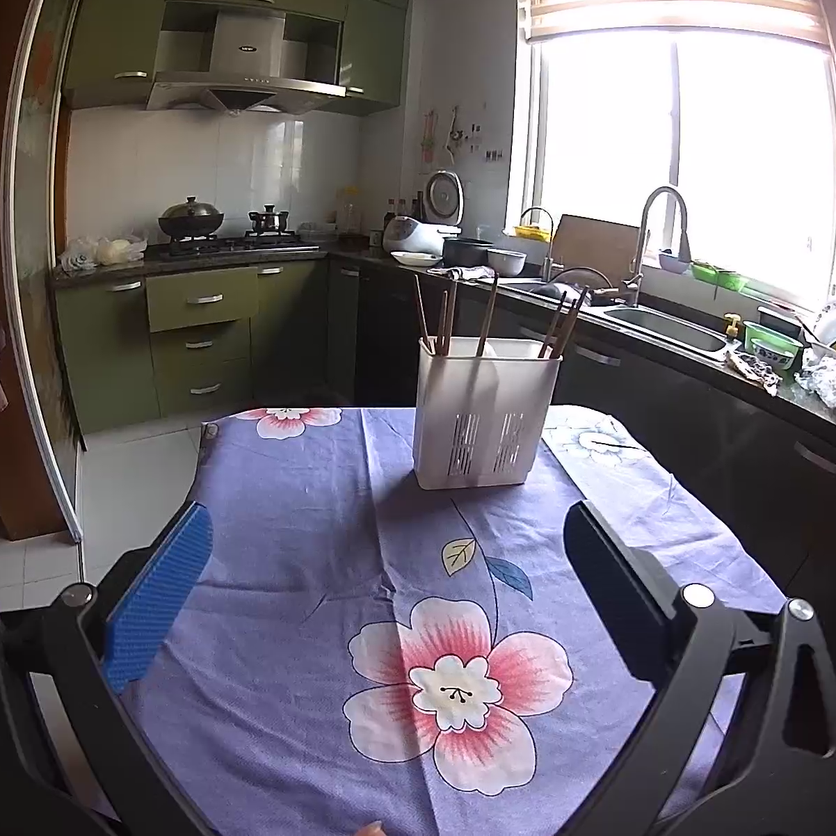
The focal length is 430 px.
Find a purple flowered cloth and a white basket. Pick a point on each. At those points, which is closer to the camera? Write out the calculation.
Purple flowered cloth: pixel (384, 649), depth ≈ 27.7 cm
White basket: pixel (481, 410), depth ≈ 43.0 cm
Compare the depths: 27.7 < 43.0
Closer to the camera: purple flowered cloth
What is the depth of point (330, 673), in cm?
25.4
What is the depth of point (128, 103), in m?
1.52
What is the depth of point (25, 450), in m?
0.96
